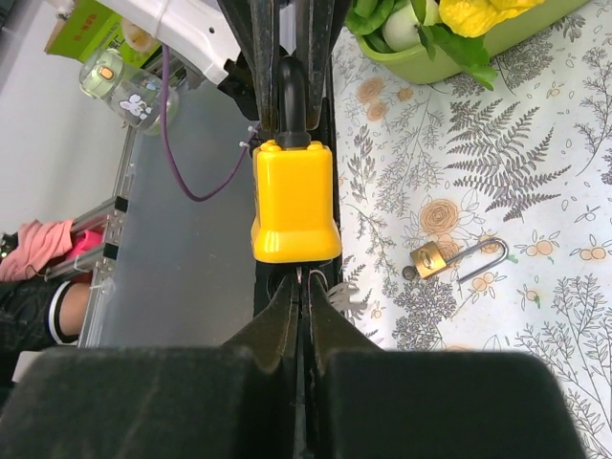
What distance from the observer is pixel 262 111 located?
123mm

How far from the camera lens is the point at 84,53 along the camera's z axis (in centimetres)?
88.1

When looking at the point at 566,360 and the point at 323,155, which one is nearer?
the point at 323,155

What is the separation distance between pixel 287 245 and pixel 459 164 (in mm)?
325

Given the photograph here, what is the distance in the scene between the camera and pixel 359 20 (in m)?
0.404

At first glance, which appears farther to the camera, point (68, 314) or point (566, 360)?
point (68, 314)

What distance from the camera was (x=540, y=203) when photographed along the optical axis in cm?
32.9

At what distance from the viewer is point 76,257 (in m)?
0.810

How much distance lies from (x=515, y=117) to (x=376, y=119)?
161 mm

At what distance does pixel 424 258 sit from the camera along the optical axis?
361 mm

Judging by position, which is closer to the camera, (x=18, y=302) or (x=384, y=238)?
(x=384, y=238)

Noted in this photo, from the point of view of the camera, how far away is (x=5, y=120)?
1.968 m

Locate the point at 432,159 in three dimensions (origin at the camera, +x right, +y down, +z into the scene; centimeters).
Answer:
(13.7, -8.1, 40.7)

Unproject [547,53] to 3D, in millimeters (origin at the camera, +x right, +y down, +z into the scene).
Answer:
(242, -181, 372)

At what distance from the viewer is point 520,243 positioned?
0.327 meters

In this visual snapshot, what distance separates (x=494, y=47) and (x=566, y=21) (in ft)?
0.233

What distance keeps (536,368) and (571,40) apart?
45.2 centimetres

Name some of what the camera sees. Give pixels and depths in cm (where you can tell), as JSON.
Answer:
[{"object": "key", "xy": [299, 275], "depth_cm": 13.7}, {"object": "ring", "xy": [346, 296]}, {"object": "yellow padlock", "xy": [295, 196], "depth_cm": 11.1}]
